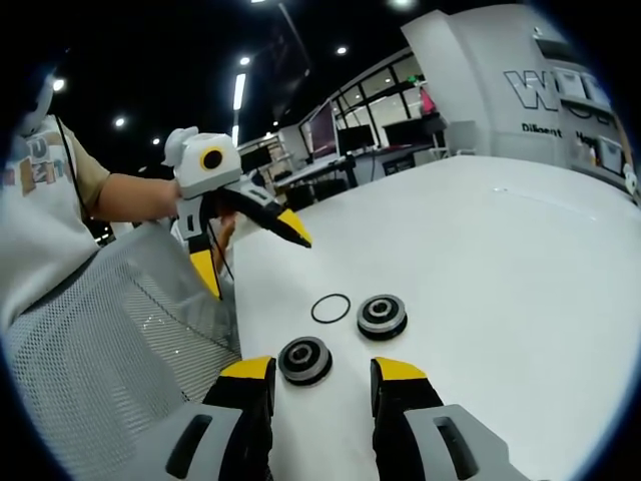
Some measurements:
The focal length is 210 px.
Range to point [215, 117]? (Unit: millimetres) 2732 millimetres
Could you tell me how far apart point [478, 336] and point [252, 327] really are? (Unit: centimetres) 23 centimetres
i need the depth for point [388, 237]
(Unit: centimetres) 32 centimetres
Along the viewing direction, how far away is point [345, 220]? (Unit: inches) 17 inches
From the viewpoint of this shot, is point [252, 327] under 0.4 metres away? Yep
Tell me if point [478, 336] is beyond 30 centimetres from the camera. Nope
